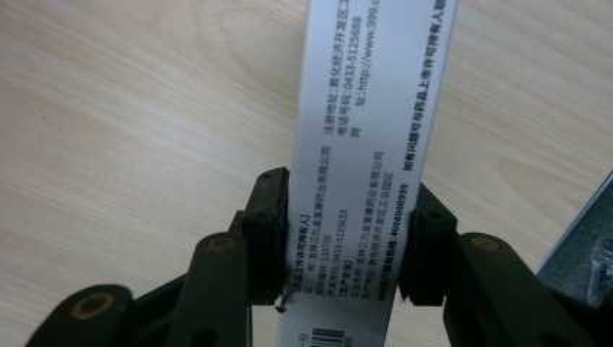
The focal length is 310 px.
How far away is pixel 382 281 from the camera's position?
8.3cm

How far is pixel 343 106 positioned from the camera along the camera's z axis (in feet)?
0.230

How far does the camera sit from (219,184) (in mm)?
168

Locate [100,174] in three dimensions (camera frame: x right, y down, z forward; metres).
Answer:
(-0.109, 0.000, 0.165)

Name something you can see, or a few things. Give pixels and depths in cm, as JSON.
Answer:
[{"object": "carton", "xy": [362, 166], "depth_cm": 7.4}]

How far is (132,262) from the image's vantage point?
0.592 ft

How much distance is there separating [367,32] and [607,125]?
0.171 m

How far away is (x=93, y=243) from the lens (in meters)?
0.177

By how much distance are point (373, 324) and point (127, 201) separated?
0.144 m

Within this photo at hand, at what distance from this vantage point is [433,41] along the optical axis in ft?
0.214

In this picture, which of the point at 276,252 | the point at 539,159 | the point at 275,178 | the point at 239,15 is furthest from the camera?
the point at 539,159

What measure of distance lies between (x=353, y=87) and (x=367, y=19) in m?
0.014

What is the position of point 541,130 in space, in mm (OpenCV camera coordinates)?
(122, -22, 161)

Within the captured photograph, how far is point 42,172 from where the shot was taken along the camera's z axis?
16.5cm

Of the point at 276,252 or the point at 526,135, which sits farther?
the point at 526,135

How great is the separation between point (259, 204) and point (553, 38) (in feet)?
0.535

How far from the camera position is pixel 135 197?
0.556ft

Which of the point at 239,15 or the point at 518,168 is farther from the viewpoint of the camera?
the point at 518,168
